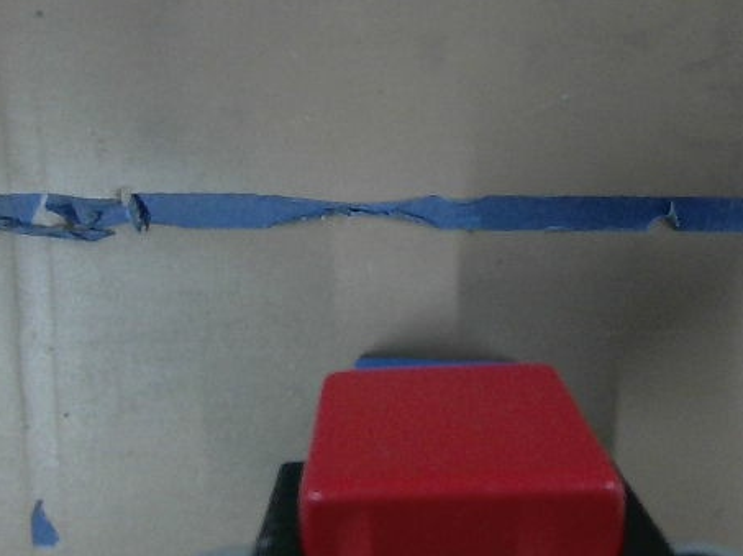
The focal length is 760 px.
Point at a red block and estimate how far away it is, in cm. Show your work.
Position in the image: (461, 494)
Edges: (300, 492), (622, 492)
Size in pixels = 622 - 300 = 322 px
True size: about 4.9 cm
Depth = focal length * true size / size in pixels = 760 * 4.9 / 322 = 11.6 cm
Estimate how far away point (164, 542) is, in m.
0.232
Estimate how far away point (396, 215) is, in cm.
21.5
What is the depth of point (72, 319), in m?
0.220
